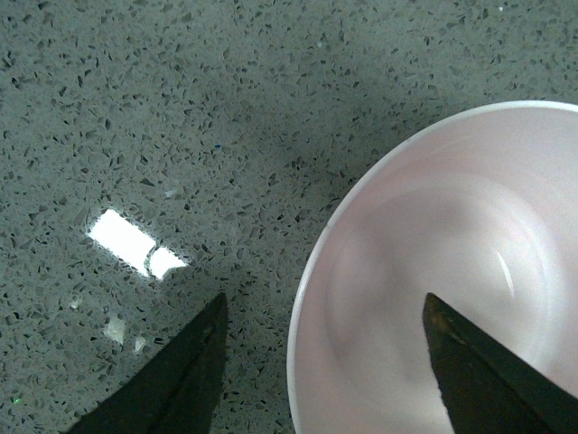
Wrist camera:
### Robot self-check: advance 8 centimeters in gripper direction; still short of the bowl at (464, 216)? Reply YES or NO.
NO.

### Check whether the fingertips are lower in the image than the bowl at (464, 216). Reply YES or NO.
YES.

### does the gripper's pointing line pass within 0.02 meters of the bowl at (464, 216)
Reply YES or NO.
NO.

